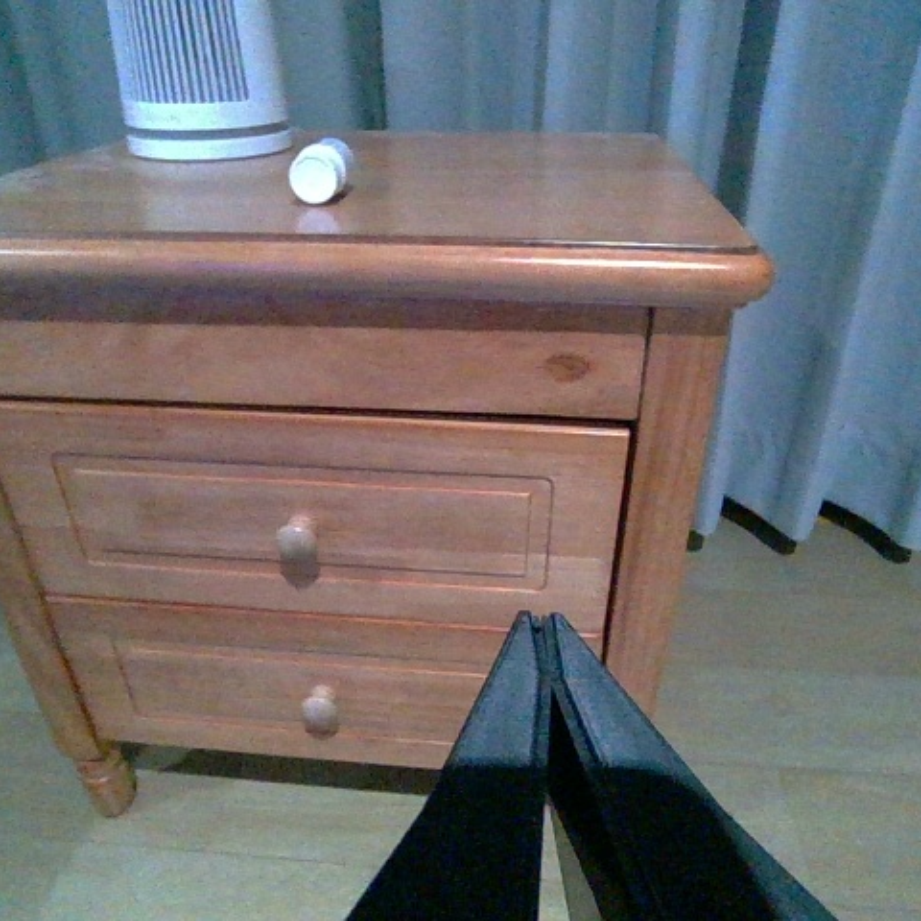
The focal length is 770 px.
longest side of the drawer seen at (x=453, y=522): 38 cm
